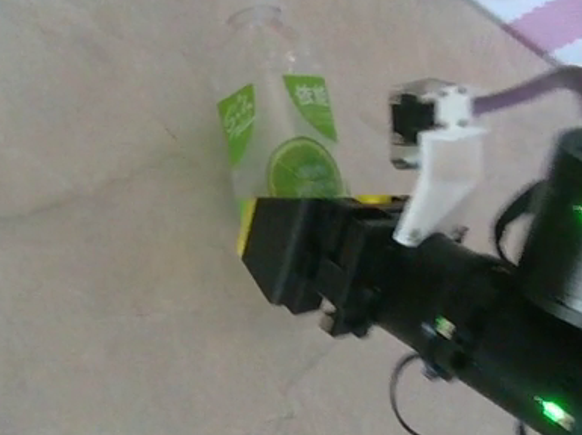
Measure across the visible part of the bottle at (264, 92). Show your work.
Real span ~ 6.4 cm
Opposite edges: (218, 102), (323, 81)
Span in pixels = sqrt((323 - 218)**2 + (102 - 81)**2) = 107 px
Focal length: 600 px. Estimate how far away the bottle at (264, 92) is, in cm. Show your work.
Depth = focal length * real span / span in pixels = 600 * 6.4 / 107 = 35.9 cm
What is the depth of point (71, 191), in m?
0.329
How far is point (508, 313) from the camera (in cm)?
24.6
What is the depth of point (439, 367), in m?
0.271
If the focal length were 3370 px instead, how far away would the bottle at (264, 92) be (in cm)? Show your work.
Depth = focal length * real span / span in pixels = 3370 * 6.4 / 107 = 201.6 cm
